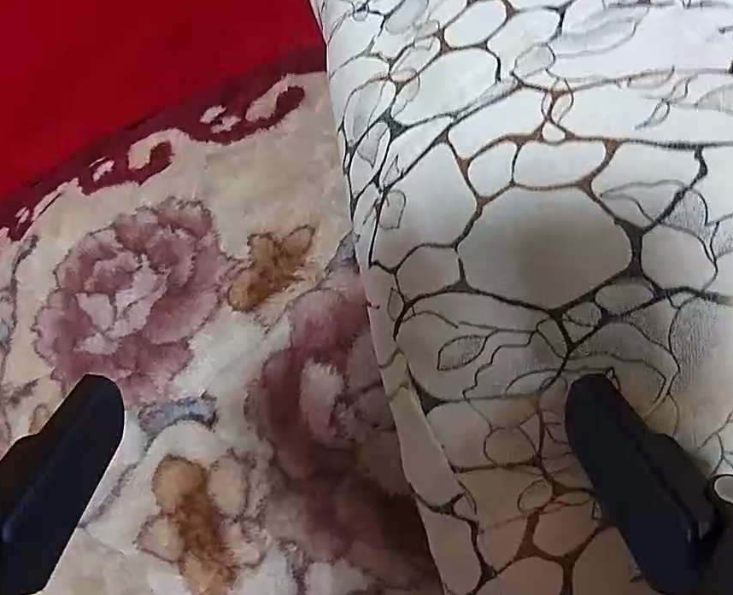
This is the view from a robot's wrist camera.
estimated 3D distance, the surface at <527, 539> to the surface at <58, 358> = 31 centimeters.
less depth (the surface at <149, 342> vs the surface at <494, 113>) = The surface at <494, 113>.
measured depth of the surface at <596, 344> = 12 centimeters.
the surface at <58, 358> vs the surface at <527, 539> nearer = The surface at <527, 539>.
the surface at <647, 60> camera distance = 13 centimeters.
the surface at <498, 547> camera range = 13 centimeters.
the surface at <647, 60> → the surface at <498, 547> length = 15 centimeters.
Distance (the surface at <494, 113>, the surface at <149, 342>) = 23 centimeters.
